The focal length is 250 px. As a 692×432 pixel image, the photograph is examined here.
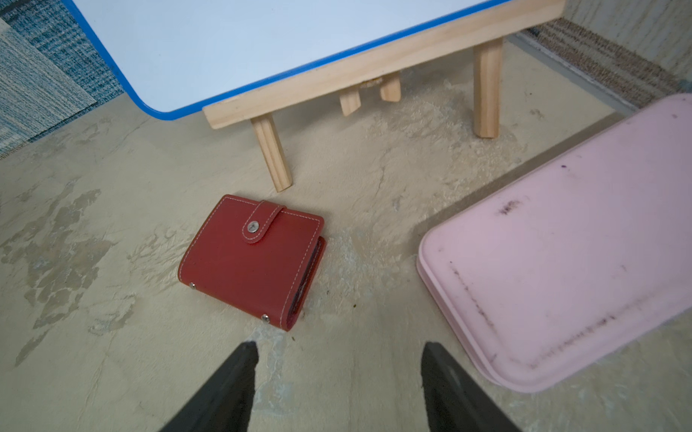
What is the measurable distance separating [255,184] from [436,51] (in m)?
0.184

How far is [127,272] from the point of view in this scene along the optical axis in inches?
9.35

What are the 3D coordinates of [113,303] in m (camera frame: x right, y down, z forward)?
(-0.213, 0.074, 0.226)

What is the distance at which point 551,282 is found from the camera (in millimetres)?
137

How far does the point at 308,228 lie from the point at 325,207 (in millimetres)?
30

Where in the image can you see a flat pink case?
(568, 241)

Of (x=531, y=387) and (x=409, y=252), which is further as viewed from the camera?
(x=409, y=252)

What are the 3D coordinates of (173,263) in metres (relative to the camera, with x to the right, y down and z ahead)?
(-0.160, 0.041, 0.230)

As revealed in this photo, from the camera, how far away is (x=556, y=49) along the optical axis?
11.55 inches

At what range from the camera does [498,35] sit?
5.93 inches

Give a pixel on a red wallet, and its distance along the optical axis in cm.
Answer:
[251,260], 19.4 cm

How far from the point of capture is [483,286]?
14.3 cm

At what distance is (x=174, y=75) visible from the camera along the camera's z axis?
169 mm

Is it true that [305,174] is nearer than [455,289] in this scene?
No

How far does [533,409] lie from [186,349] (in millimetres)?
231

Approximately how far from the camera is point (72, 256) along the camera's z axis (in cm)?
26.3

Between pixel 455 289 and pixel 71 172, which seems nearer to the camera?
pixel 455 289

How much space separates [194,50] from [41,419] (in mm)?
289

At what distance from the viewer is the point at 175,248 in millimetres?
238
